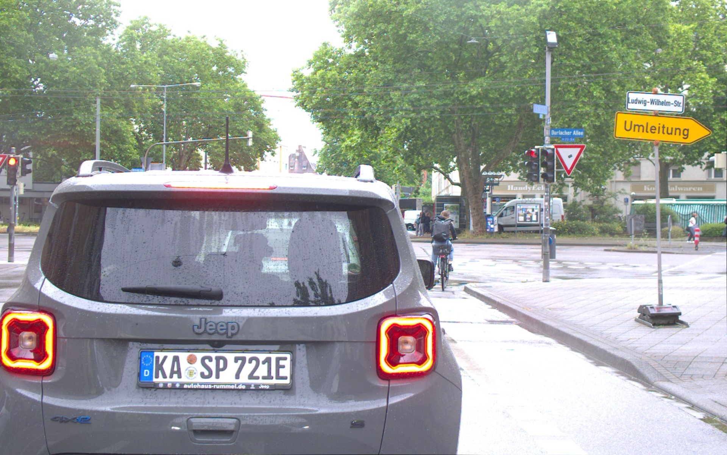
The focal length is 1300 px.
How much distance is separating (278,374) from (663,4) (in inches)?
2786

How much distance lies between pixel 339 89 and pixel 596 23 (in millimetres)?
14827

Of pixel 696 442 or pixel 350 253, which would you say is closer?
pixel 350 253

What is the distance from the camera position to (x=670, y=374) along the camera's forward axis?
40.3 feet

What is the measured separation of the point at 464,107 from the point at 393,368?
74582 mm

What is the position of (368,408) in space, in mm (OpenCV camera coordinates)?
(25, 626, 4405)

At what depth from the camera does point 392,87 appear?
72172mm

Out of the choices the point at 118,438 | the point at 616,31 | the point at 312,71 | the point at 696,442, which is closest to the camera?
the point at 118,438

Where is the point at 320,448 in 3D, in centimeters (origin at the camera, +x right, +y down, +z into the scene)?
(-14, 75, 434)

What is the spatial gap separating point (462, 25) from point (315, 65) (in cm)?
912

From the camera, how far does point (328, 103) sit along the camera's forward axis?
7482 cm

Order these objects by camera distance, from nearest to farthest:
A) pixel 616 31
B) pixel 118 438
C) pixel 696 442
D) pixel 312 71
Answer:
pixel 118 438 < pixel 696 442 < pixel 616 31 < pixel 312 71

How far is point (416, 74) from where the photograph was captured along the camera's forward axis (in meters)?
71.9

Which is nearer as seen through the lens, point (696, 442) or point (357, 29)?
point (696, 442)

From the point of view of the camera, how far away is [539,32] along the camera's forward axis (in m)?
69.3

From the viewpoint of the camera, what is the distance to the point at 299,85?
7681 cm

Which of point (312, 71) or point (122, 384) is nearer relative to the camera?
point (122, 384)

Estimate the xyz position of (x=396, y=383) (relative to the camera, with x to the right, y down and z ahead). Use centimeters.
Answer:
(12, 56, 452)

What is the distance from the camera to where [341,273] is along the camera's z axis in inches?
173

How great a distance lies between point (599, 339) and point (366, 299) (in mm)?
11026

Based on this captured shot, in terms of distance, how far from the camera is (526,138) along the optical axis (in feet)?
255

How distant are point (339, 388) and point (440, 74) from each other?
68.5m

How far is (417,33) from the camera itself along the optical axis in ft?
237
